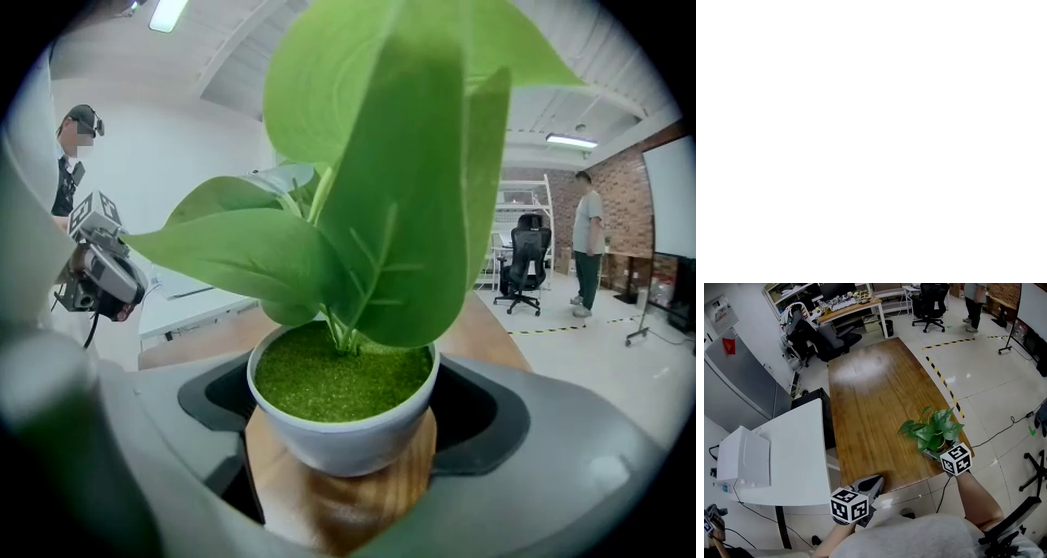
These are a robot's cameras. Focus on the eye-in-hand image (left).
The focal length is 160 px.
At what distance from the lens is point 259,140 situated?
5.242 ft

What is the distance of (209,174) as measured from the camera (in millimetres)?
1169

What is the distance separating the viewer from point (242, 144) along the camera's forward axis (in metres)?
1.417
